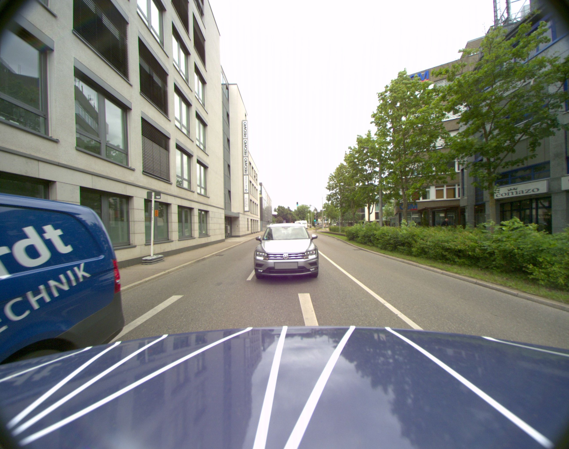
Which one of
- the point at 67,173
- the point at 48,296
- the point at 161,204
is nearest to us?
the point at 48,296

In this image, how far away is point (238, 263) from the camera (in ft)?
30.0

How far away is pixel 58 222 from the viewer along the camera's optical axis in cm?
187

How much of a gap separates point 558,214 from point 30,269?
19.9 meters

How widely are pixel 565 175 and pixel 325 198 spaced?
101ft

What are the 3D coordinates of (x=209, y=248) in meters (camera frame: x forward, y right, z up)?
(15.01, -5.72, -1.62)

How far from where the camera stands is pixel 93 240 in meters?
2.17

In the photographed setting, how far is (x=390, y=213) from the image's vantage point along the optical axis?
167 ft

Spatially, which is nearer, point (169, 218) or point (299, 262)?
point (299, 262)

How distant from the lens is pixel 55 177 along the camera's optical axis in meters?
5.32

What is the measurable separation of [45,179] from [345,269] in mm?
9163

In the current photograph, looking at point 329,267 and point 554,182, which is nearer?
point 329,267

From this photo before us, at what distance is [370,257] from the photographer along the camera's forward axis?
10450 millimetres

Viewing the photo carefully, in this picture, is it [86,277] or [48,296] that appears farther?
[86,277]

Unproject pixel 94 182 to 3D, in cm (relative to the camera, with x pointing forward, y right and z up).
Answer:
(643, -615, 141)

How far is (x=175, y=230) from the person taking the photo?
36.2 feet

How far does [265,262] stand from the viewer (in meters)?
5.13

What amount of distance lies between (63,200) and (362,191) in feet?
85.5

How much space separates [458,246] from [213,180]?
16.5 metres

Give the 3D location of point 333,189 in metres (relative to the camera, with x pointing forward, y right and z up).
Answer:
(43.27, 10.35, 7.95)

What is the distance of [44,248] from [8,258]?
0.24m

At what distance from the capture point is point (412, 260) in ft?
27.7

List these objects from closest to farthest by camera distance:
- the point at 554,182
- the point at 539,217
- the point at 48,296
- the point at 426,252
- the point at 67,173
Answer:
the point at 48,296
the point at 67,173
the point at 426,252
the point at 554,182
the point at 539,217
